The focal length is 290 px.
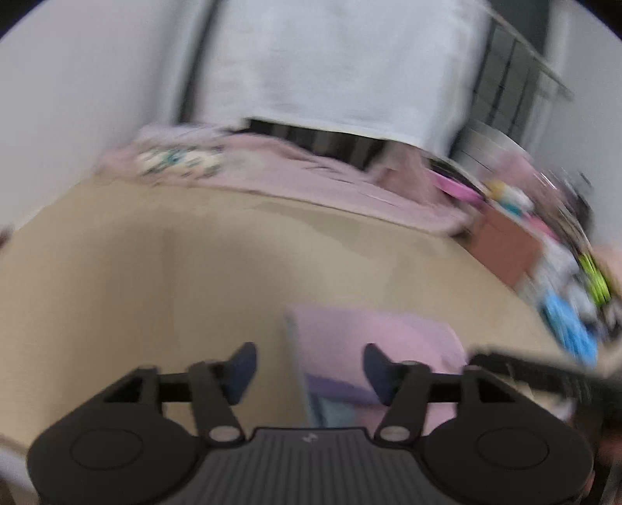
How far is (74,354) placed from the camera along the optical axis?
0.146 meters

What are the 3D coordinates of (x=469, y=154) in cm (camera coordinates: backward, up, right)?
(-82.4, 43.7, 55.5)

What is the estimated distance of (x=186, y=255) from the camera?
0.288m

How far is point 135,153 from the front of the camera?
16.71 inches

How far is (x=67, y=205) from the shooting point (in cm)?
29.6

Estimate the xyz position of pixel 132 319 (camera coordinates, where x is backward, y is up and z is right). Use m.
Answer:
(-0.193, -0.031, -0.138)

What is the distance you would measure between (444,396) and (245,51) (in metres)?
0.804

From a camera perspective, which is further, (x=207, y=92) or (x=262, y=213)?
(x=207, y=92)

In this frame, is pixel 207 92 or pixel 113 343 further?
pixel 207 92

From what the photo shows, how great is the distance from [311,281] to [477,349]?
0.218 meters

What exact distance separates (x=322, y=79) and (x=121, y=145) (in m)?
0.554

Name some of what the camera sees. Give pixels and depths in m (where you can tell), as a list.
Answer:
- brown box [505,248]: 0.547 m
- small pink garment [350,343]
- patterned folded cloth [175,159]: 0.446 m
- pink blanket [331,182]

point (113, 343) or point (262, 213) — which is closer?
point (113, 343)

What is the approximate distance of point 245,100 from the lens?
634 millimetres

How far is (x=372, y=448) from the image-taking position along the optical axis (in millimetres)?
54

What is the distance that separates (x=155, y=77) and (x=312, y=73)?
45.5cm

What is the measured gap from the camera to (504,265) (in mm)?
549

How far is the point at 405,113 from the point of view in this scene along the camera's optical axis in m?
0.705
